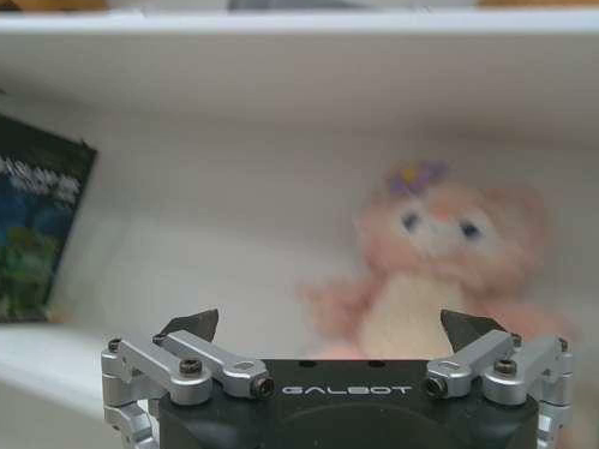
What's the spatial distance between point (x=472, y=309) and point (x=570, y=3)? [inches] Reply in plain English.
It's about 11.5 inches.
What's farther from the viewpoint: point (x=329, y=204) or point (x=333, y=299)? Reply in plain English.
The more distant is point (x=329, y=204).
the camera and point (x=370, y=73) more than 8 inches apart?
yes
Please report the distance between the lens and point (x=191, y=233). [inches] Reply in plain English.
Looks like 26.5 inches.
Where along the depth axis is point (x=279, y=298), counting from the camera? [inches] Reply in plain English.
That's 24.1 inches.
